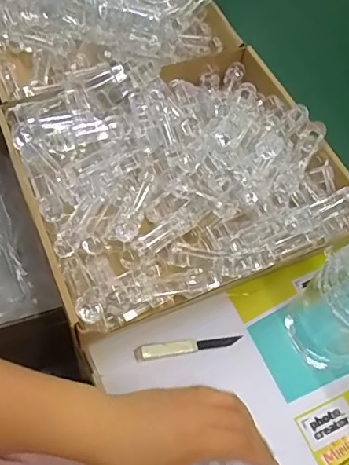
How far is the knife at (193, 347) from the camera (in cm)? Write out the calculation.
Opposite edges: (134, 353), (241, 337)
Actual size across the view ≈ 10.1 cm
Apparent size = √((241 - 134)² + (353 - 337)²) = 108 px
Focal length ≈ 470 px
Depth = focal length × actual size / apparent size = 470 × 10.1 / 108 = 44.0 cm
